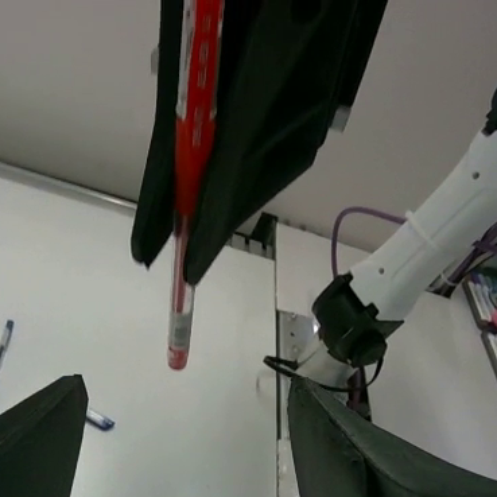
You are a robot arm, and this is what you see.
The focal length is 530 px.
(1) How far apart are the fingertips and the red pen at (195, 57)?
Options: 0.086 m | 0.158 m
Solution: 0.086 m
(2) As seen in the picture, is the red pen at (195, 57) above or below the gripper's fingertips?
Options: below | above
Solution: above
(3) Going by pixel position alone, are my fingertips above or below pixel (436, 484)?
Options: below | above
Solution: above
